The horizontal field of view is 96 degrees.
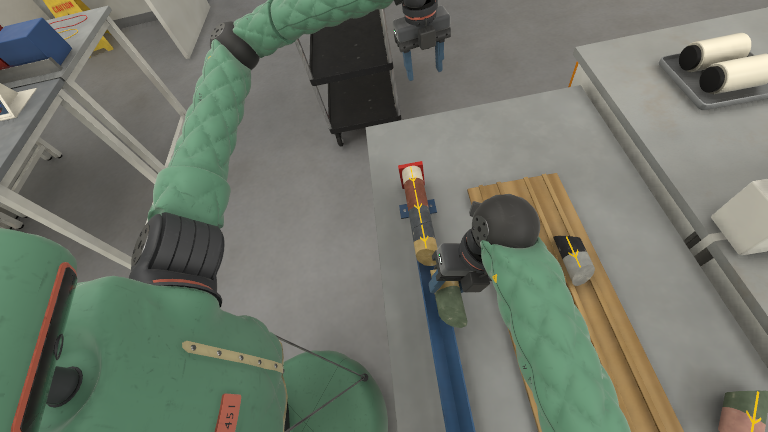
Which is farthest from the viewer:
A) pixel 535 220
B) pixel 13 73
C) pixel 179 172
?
pixel 13 73

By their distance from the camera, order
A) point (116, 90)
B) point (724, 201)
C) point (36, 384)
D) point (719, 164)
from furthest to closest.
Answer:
point (116, 90) > point (719, 164) > point (724, 201) > point (36, 384)

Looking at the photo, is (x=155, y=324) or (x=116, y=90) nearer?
(x=155, y=324)

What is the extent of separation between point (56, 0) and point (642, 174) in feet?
15.381

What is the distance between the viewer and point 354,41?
6.446 ft

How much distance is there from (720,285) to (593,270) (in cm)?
24.5

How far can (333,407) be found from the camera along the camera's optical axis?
1.241m

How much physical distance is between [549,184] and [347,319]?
1.132 meters

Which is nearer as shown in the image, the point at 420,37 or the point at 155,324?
the point at 155,324

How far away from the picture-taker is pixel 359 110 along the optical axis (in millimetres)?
2173

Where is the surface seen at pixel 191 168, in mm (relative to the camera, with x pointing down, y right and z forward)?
(-90, -367, 658)

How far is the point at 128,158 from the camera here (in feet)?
6.210

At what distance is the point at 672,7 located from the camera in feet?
8.031

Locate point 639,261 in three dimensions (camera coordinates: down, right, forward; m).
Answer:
(0.094, 0.526, 0.712)

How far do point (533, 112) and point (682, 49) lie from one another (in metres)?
0.439

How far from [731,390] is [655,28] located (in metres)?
2.696

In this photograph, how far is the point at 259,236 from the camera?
196.6 centimetres

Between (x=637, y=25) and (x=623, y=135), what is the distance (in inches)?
87.00

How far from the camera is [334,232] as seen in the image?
1899 millimetres

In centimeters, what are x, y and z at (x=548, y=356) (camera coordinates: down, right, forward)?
(15.3, 17.9, 37.5)

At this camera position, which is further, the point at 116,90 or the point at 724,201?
the point at 116,90

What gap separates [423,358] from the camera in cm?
68.0

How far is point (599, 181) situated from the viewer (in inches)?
32.52
